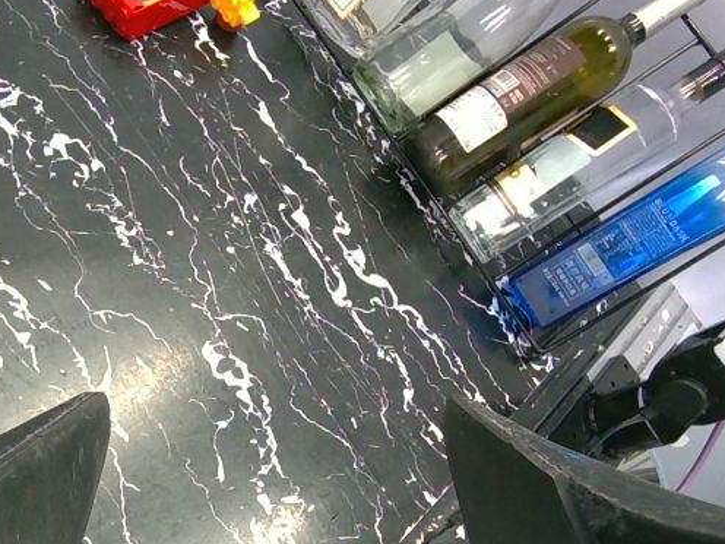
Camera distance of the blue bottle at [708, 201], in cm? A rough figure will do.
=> 47 cm.
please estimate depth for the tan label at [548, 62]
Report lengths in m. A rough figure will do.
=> 0.50 m.
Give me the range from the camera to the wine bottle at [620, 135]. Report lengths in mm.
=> 496 mm.
